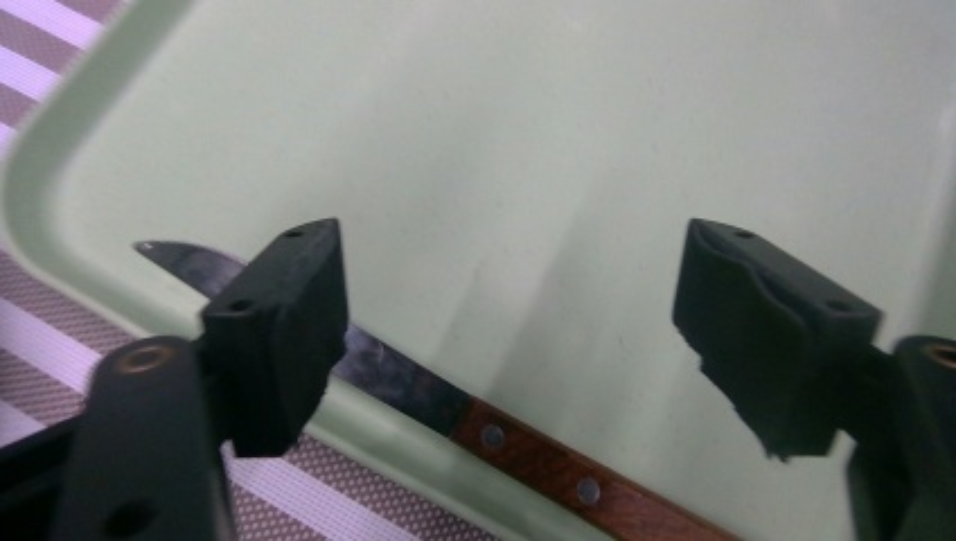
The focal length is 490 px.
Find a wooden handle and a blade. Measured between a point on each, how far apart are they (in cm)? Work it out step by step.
Wooden handle: at (591, 490), depth ≈ 13.1 cm
Blade: at (373, 366), depth ≈ 13.8 cm
Gap in the image plane ≈ 6.8 cm
Depth gap = 13.8 - 13.1 = 0.7 cm
Total distance = sqrt(gap in the image plane^2 + depth gap^2) = sqrt(6.8^2 + 0.7^2) = 6.8 cm
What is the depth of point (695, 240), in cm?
9.8
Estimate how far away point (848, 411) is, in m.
0.073
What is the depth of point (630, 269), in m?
0.148
